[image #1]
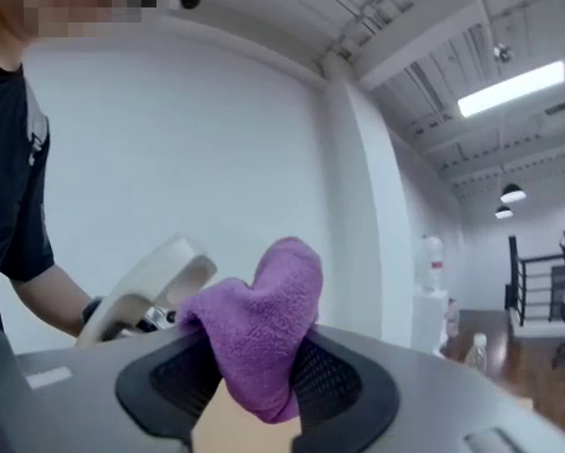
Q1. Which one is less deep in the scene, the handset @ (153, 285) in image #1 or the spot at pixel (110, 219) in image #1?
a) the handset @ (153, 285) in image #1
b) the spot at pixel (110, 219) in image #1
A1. a

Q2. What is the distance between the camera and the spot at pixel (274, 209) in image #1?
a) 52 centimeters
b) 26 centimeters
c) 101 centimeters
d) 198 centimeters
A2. c

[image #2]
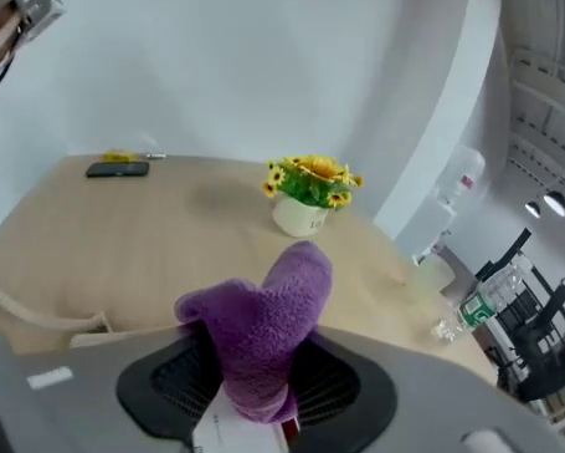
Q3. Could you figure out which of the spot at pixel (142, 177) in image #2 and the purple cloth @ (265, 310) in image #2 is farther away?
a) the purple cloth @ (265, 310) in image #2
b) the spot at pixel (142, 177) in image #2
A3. b

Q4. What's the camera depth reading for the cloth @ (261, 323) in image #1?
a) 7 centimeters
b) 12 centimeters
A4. a

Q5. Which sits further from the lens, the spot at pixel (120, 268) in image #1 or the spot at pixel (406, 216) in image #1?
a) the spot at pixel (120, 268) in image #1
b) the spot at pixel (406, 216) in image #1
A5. b

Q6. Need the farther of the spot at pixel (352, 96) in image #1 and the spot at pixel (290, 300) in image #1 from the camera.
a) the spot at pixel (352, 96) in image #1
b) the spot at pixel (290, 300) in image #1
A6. a

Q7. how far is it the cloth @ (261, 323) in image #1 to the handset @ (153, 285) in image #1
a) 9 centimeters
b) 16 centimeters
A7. a

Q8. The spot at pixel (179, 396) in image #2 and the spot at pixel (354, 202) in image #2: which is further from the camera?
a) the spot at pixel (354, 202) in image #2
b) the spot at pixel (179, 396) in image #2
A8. a

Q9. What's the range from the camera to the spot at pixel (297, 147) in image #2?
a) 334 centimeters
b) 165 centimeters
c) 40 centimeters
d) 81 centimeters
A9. d

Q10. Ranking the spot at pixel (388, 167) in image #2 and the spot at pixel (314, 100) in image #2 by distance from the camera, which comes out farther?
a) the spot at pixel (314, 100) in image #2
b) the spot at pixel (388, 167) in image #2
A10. b

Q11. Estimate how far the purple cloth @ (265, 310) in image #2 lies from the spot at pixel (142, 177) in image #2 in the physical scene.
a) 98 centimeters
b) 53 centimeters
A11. b

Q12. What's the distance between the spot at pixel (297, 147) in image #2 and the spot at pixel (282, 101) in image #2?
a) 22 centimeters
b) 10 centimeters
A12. a

